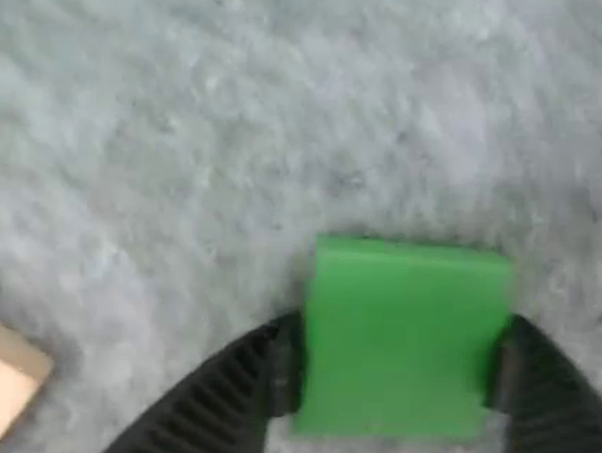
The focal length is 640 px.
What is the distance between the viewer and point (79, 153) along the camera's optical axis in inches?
4.13

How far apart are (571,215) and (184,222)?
0.221ft

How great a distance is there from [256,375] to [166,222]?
0.095 ft

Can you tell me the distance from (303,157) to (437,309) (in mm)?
34

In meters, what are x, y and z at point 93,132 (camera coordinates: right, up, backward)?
(-0.032, 0.015, -0.104)

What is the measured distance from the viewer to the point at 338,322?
106 mm

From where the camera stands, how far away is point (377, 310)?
0.105 metres

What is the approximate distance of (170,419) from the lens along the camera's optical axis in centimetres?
9.6

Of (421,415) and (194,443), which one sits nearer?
(194,443)

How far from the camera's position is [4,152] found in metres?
0.105

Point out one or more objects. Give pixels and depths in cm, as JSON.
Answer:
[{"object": "green square", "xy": [400, 310], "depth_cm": 10.5}]

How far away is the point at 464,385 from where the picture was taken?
0.111m

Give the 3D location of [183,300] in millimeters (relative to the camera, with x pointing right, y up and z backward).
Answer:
(-20, -13, -113)

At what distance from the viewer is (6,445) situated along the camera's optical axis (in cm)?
11.9

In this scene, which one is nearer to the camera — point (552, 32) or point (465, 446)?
point (552, 32)

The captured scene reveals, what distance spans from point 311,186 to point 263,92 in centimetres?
1.7

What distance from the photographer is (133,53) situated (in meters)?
0.101
